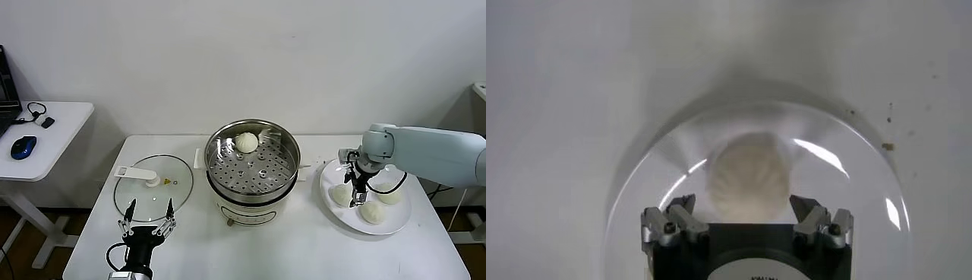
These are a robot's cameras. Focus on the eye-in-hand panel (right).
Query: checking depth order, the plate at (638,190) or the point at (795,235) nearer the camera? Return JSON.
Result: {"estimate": "point at (795,235)"}
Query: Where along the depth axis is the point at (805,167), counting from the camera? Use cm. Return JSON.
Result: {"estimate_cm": 26.6}
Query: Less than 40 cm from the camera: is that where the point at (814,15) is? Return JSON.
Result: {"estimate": true}
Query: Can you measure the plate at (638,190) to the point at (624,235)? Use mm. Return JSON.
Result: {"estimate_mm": 47}
